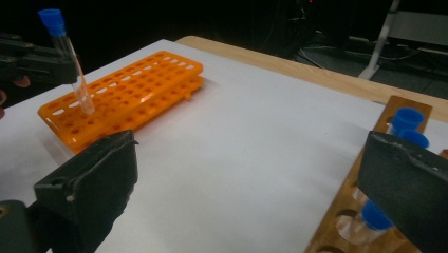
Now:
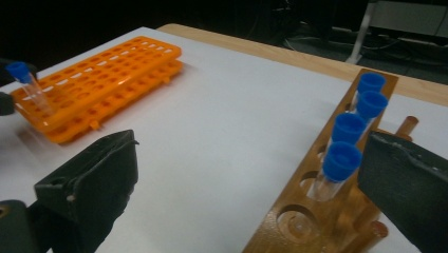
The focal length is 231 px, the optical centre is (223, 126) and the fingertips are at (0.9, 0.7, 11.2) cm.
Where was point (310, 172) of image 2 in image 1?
[345, 210]
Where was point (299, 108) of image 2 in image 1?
[322, 128]
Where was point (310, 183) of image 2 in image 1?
[346, 222]
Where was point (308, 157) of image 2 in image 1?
[341, 193]
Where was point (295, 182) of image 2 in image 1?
[329, 221]
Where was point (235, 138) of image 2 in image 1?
[257, 159]
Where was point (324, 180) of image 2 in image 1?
[363, 224]
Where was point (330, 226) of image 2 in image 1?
out of view
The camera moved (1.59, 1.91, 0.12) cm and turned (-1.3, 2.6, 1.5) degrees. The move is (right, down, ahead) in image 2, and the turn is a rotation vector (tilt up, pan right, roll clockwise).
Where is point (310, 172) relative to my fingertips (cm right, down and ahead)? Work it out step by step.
Same point in image 1: (345, 210)
Lens distortion: small
With the camera's turn undone = (345, 210) rotated by (1.3, -2.6, -1.5) degrees = (333, 199)
Shift in y = 199 - 172 = 27 px
Pixels from centre = 199 - 126 = 73 px
Depth = (focal length × move down - pixels from centre × move ahead) / shift = (231 × 1.91 - 73 × 0.12) / 27 = (441.21 - 8.76) / 27 = 432.45 / 27 = 16.0 cm
Right of the camera = (x - centre x) × depth / focal length = (310 - 223) × 16.0 / 231 = 6.0 cm
Down from the camera = (y - centre y) × depth / focal length = (172 - 126) × 16.0 / 231 = 3.2 cm
From the fingertips = (right, down, depth) - fingertips = (6.0, 3.2, 16.0) - (0.9, 0.7, 11.2) = (5.1, 2.5, 4.8) cm
Between the fingers? no
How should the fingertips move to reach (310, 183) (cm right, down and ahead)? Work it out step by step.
Same point in image 1: (346, 222)
Lens distortion: small
With the camera's turn undone = (346, 222) rotated by (1.3, -2.6, -1.5) degrees = (334, 211)
Shift in y = 211 - 183 = 28 px
Pixels from centre = 211 - 126 = 85 px
Depth = (focal length × move down - pixels from centre × move ahead) / shift = (231 × 1.91 - 85 × 0.12) / 28 = (441.21 - 10.2) / 28 = 431.01 / 28 = 15.4 cm
Right of the camera = (x - centre x) × depth / focal length = (310 - 223) × 15.4 / 231 = 5.8 cm
Down from the camera = (y - centre y) × depth / focal length = (183 - 126) × 15.4 / 231 = 3.8 cm
From the fingertips = (right, down, depth) - fingertips = (5.8, 3.8, 15.4) - (0.9, 0.7, 11.2) = (4.9, 3.1, 4.2) cm
Between the fingers? no
